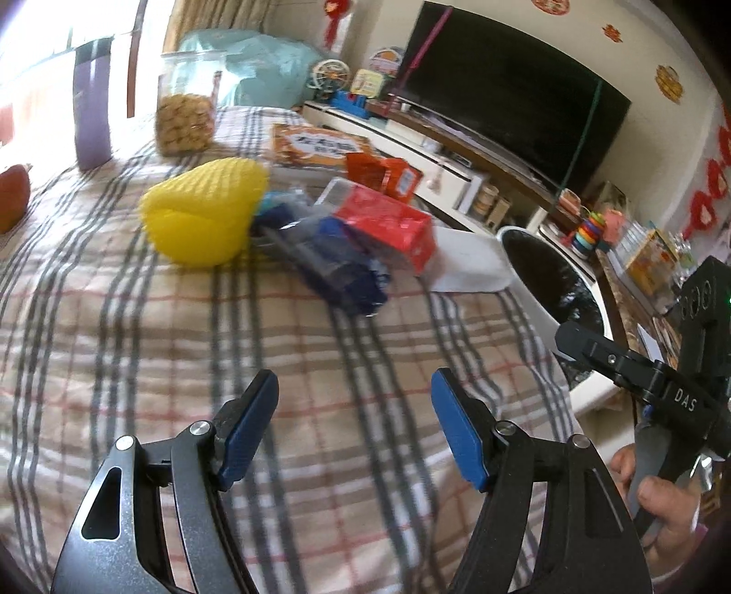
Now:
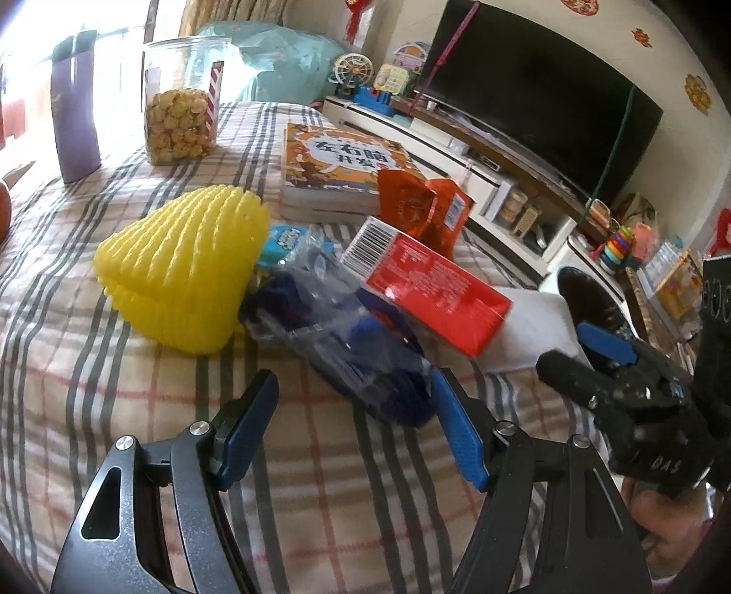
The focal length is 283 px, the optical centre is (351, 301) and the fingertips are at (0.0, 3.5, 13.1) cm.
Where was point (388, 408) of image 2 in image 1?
[351, 293]
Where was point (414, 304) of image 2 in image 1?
[366, 226]
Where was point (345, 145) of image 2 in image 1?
[321, 139]
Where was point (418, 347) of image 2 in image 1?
[370, 255]
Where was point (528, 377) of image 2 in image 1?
[472, 300]
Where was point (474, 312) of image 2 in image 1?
[404, 225]
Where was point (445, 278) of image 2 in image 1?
[386, 208]
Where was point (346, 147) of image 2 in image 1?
[321, 141]
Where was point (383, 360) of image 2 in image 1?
[342, 255]
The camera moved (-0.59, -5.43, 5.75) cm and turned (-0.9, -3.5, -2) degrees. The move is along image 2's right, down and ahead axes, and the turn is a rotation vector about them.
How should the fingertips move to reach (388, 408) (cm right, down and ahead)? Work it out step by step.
Same point in image 1: (351, 293)
Lens distortion: small
Corrected for the turn = (351, 293) rotated by (0.9, 3.5, 2) degrees = (369, 289)
Parallax in y = 289 - 408 = -119 px
Pixels from centre = 289 - 301 = -12 px
Depth = (focal length * move down - pixels from centre * move ahead) / parallax = (283 * (-5.43) - (-12) * 5.75) / (-119) = (-1536.69 - (-69)) / (-119) = -1467.69 / (-119) = 12.3 cm
Right of the camera: about 1.7 cm
Down from the camera: about 5.0 cm
From the fingertips = (right, down, depth) - fingertips = (1.7, 5.0, 12.3) - (0.0, 3.5, 13.1) = (1.7, 1.5, -0.8) cm
Between the fingers? maybe
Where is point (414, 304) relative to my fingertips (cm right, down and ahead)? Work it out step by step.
Same point in image 1: (366, 226)
Lens distortion: small
Corrected for the turn = (366, 226) rotated by (0.9, 3.5, 2) degrees = (386, 222)
Parallax in y = 222 - 304 = -82 px
Pixels from centre = 222 - 301 = -79 px
Depth = (focal length * move down - pixels from centre * move ahead) / parallax = (283 * (-5.43) - (-79) * 5.75) / (-82) = (-1536.69 - (-454.25)) / (-82) = -1082.44 / (-82) = 13.2 cm
Right of the camera = (x - centre x) * depth / focal length = (414 - 351) * 13.2 / 283 = 2.9 cm
Down from the camera = (y - centre y) * depth / focal length = (304 - 301) * 13.2 / 283 = 0.1 cm
From the fingertips = (right, down, depth) - fingertips = (2.9, 0.1, 13.2) - (0.0, 3.5, 13.1) = (2.9, -3.4, 0.1) cm
Between the fingers? no
